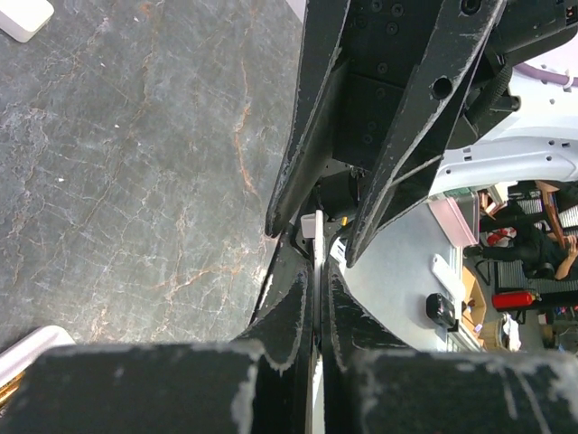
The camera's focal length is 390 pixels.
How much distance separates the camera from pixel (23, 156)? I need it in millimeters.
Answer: 302 mm
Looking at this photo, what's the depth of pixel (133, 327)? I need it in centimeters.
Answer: 33.4 cm
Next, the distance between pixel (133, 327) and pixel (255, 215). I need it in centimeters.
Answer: 18.5 cm
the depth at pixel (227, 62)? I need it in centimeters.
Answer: 48.8 cm
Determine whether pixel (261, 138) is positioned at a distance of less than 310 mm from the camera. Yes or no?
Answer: no
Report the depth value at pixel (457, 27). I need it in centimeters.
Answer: 14.7 cm
